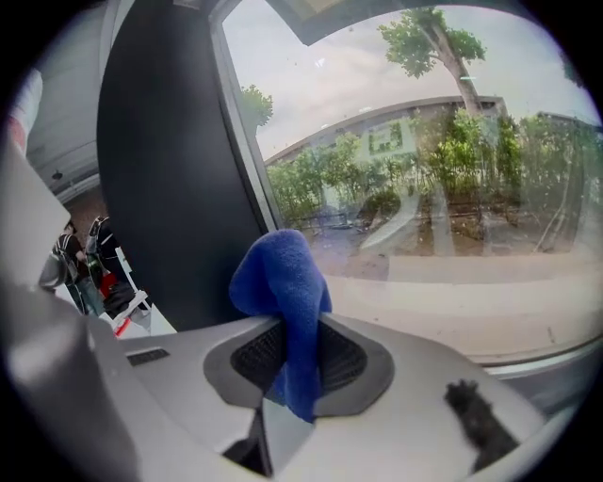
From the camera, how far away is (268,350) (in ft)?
0.246

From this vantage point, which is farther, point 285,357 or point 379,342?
point 285,357

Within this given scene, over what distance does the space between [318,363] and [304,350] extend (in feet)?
0.069

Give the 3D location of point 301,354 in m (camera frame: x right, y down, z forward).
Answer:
(-0.002, 0.079, 0.084)

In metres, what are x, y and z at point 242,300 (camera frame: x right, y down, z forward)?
(-0.051, 0.049, 0.109)

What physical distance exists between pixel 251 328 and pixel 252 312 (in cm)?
4.3

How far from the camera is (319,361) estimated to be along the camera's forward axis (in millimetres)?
87

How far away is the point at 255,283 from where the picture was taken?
0.351ft

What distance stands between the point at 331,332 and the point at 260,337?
41 millimetres

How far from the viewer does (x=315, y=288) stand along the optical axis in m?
0.095

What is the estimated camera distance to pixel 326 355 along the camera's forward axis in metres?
0.080

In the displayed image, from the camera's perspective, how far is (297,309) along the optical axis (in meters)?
0.087

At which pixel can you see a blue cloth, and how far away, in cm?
(285, 299), 9.1 cm

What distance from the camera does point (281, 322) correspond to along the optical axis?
88mm

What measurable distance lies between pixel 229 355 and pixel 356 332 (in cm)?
6.3

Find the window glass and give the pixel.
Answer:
(443, 160)

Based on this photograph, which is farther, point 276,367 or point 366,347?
point 276,367

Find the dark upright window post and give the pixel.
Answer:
(170, 160)

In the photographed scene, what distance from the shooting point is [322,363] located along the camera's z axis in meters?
0.084
